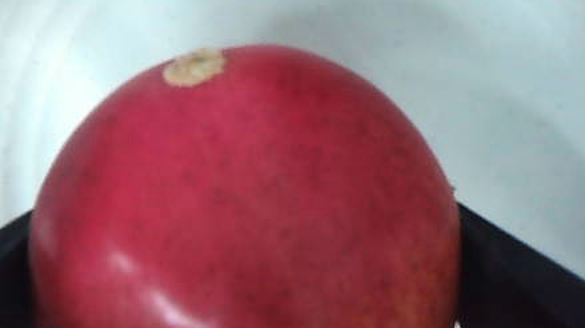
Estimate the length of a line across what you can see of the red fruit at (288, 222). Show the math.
True size ≈ 7.0 cm
Edges: (31, 222), (459, 222)
Apparent size = 459 - 31 = 428 px
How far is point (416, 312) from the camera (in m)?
0.085
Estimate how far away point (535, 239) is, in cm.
15.4
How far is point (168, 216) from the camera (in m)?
0.083
